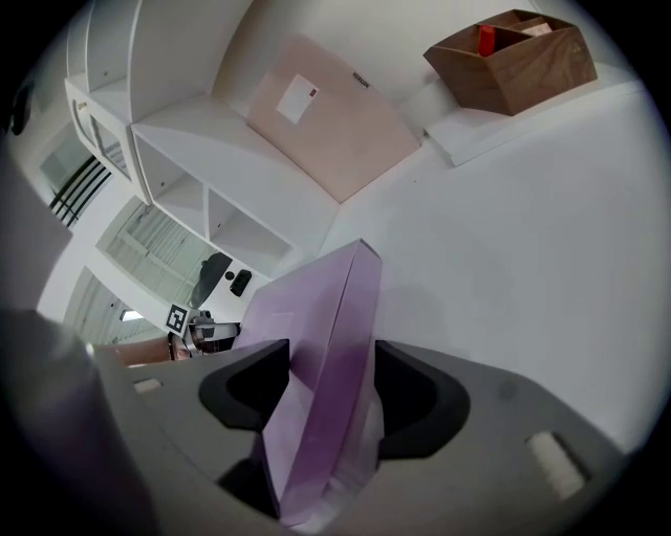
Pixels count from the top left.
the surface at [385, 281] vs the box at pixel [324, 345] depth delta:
5.5 cm
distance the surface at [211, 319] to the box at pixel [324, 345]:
38.0 cm
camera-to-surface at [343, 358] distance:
9.0 cm
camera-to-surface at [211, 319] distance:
31.7 cm
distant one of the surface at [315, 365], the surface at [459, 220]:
the surface at [459, 220]
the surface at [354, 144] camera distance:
27.0 cm
